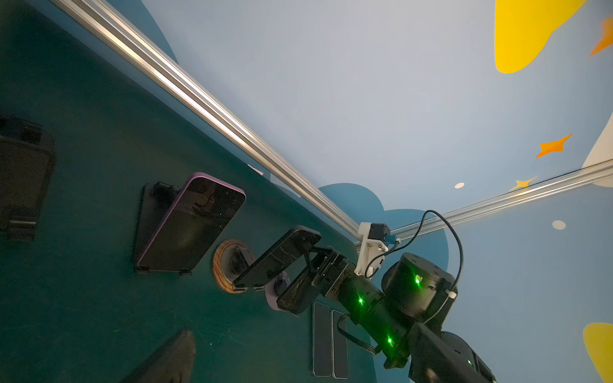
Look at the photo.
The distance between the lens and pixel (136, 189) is 30.6 cm.
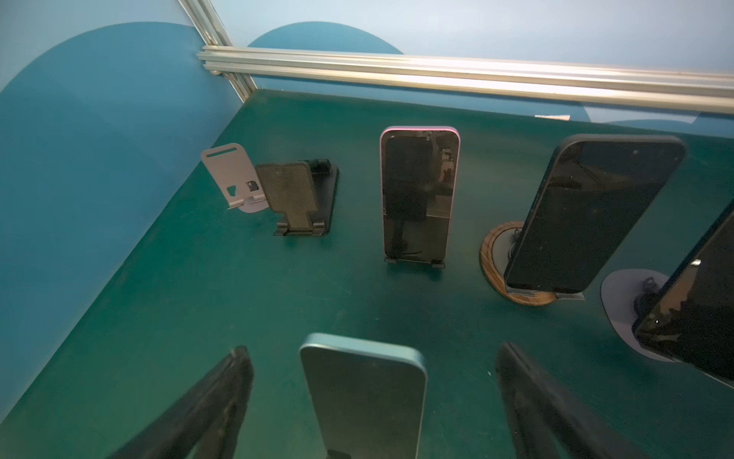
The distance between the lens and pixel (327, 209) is 37.1 cm.
